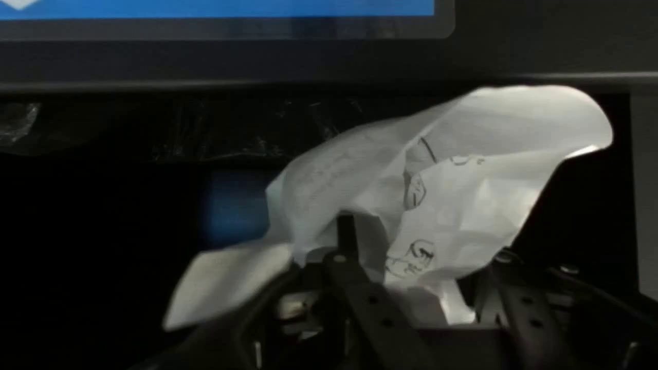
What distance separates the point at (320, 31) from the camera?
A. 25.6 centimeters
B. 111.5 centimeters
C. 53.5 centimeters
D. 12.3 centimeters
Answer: D. 12.3 centimeters
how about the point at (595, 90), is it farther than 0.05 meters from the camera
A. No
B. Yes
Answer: B. Yes
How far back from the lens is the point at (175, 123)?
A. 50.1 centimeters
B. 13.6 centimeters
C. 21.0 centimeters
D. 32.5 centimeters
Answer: A. 50.1 centimeters
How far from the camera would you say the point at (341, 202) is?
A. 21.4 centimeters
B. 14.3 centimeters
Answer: B. 14.3 centimeters
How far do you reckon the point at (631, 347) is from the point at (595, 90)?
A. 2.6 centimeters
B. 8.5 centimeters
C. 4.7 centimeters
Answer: B. 8.5 centimeters
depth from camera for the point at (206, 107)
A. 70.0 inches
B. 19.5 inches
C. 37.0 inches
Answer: B. 19.5 inches
